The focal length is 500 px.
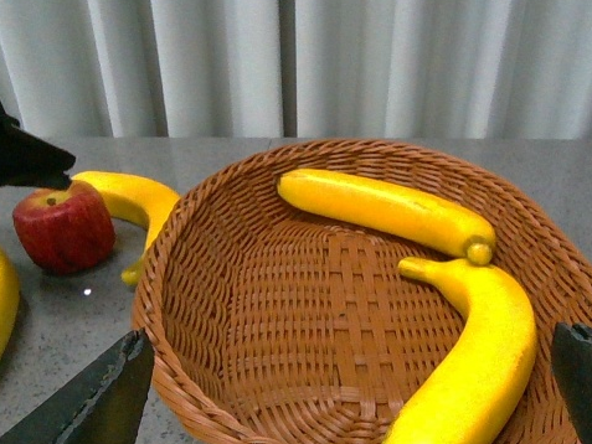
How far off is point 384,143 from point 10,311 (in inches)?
12.55

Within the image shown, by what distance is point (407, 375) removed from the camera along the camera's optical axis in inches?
11.13

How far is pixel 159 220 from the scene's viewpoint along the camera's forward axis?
39.7cm

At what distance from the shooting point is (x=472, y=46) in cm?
61.5

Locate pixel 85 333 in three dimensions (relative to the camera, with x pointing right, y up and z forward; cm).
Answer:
(-14.3, -7.5, 33.2)

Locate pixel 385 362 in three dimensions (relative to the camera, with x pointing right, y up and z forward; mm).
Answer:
(53, -84, 292)

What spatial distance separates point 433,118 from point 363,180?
31.4 cm

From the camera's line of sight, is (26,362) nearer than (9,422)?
No

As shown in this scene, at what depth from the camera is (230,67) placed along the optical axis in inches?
25.59

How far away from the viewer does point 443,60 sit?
0.632 meters

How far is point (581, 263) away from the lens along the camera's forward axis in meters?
0.285

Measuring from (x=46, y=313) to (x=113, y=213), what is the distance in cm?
13.1

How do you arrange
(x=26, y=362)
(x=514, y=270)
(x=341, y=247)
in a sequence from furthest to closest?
(x=341, y=247)
(x=514, y=270)
(x=26, y=362)

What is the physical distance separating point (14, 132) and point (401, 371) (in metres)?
0.270

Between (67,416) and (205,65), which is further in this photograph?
(205,65)

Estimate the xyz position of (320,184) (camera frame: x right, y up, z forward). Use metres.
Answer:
(0.020, 0.031, 0.407)

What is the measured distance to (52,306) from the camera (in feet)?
1.166

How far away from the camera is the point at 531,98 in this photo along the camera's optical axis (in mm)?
650

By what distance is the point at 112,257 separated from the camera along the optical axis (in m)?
0.409

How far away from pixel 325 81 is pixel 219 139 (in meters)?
0.159

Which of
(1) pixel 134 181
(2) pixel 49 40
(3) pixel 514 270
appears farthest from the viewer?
(2) pixel 49 40

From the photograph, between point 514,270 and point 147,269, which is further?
point 514,270
